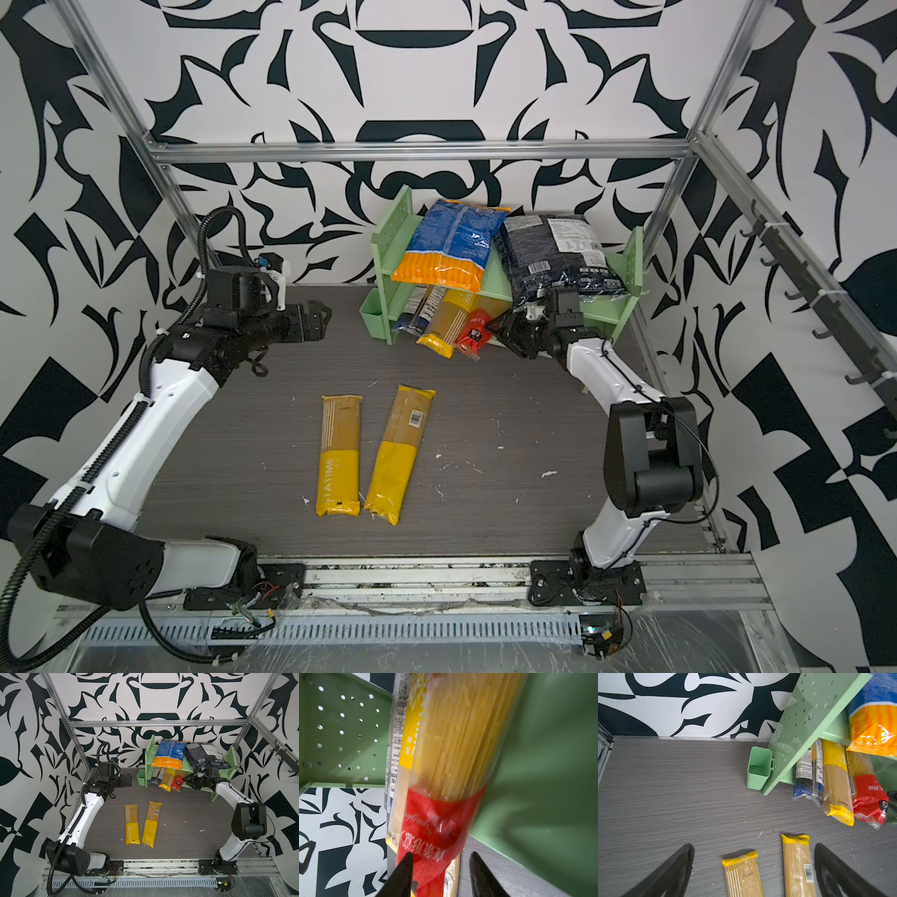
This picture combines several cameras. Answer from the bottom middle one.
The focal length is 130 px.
Query: What about the red pack seen at 435,820, within 0.5 inches of the jaw tips?
Result: No.
